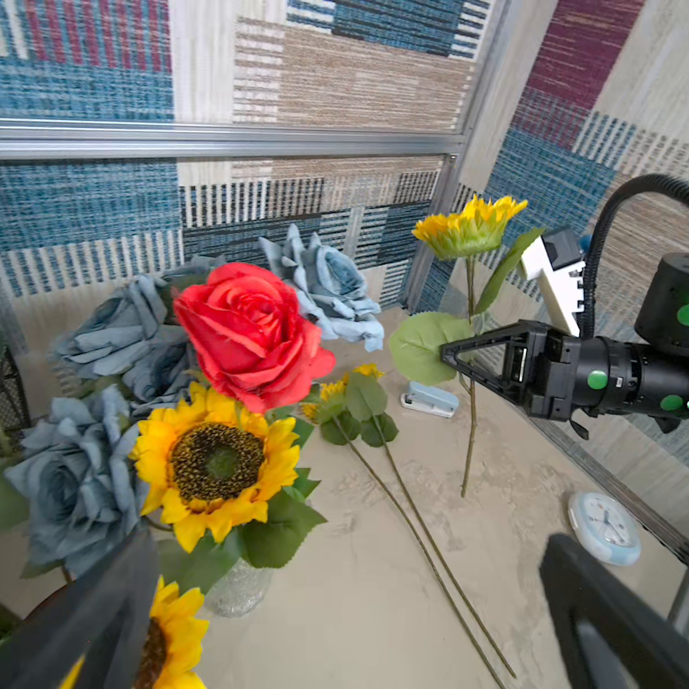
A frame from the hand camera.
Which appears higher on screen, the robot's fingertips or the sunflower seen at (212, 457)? the sunflower seen at (212, 457)
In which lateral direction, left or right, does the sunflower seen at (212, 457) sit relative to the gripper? left
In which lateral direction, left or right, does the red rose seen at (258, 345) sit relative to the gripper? left
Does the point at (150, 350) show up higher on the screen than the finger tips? yes
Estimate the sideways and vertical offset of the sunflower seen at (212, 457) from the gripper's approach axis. left by 8.6 centimeters and down by 7.2 centimeters
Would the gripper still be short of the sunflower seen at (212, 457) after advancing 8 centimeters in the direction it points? yes
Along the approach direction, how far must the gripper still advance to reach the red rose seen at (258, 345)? 10.5 centimeters
